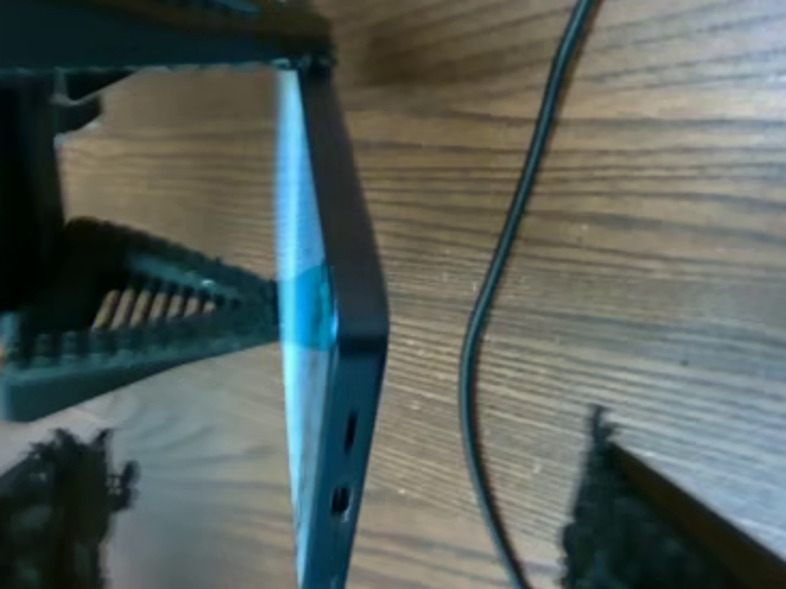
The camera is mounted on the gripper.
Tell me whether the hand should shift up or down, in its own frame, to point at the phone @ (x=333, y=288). up
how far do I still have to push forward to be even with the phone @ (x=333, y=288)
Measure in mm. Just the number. 10
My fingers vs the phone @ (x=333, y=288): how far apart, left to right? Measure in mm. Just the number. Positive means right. -2
